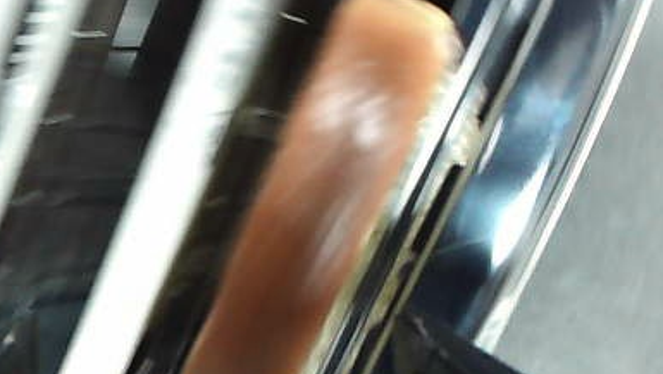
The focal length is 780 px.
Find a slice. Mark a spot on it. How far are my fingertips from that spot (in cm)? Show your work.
Where the fingertips would meet: at (217, 334), depth ≈ 13.3 cm
Slice: at (317, 228), depth ≈ 13.7 cm
Ahead = object depth − fingertip depth = 13.7 − 13.3 = 0.4 cm
Right of the fingertips ≈ 1.8 cm
Down from the fingertips ≈ -1.8 cm
Straight-line distance = √(ahead² + right² + down²) = √(0.4² + 1.8² + (-1.8)²) = 2.6 cm
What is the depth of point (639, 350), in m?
0.312
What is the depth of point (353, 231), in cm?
13.6
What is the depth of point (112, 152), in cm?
24.9
